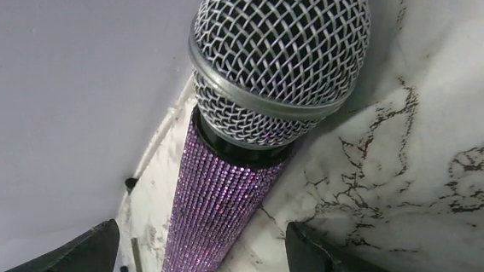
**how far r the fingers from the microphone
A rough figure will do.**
Roughly 9cm

